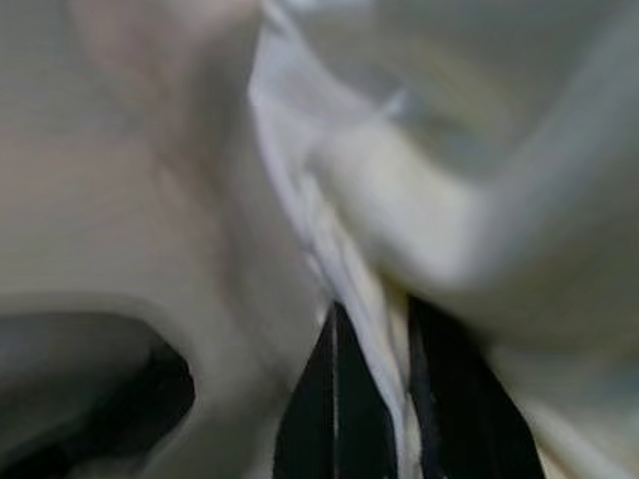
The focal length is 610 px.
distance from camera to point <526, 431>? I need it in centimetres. 7.1cm
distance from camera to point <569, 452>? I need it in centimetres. 8.0cm
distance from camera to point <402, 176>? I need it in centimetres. 8.4cm
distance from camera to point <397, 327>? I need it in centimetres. 7.8cm
